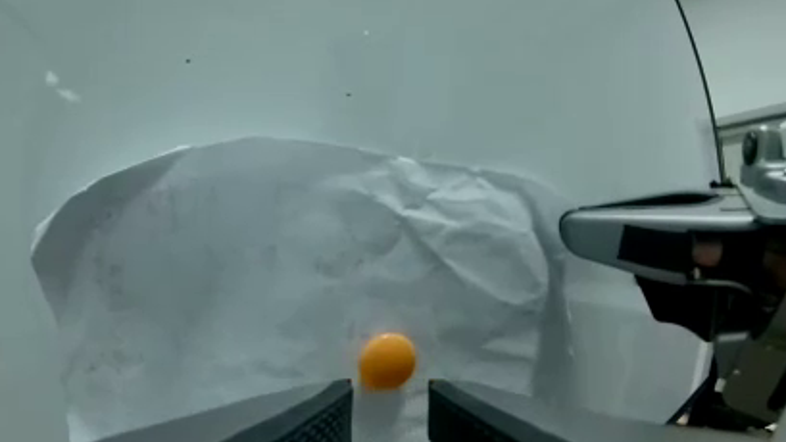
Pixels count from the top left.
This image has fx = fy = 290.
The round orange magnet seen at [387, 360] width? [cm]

2.9

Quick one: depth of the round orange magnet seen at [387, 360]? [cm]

13.7

